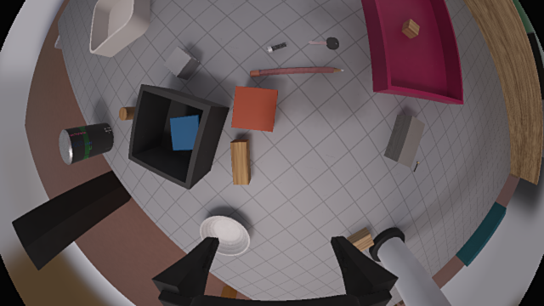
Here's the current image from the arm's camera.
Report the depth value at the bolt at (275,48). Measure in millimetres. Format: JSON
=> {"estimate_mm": 237}
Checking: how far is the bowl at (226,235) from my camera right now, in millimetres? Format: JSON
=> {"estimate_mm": 316}
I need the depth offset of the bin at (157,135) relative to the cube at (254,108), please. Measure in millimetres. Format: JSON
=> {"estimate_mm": 45}
